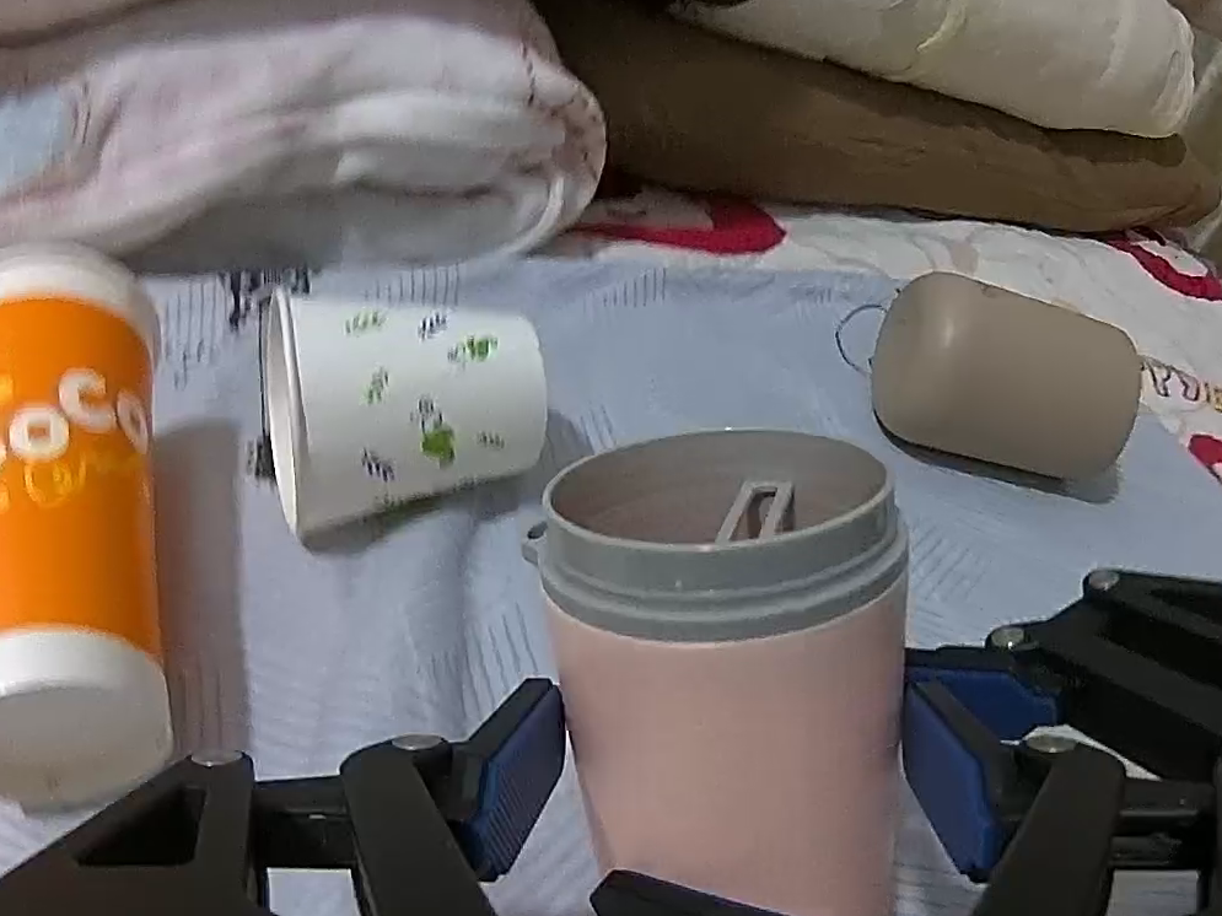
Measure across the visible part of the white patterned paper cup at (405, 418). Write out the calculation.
True size: about 6.0 cm
Opposite edges: (402, 306), (409, 505)
Apparent size = sqrt((409 - 402)^2 + (505 - 306)^2) = 199 px
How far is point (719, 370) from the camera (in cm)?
40.4
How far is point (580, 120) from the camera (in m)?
0.42
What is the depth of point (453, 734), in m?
0.23
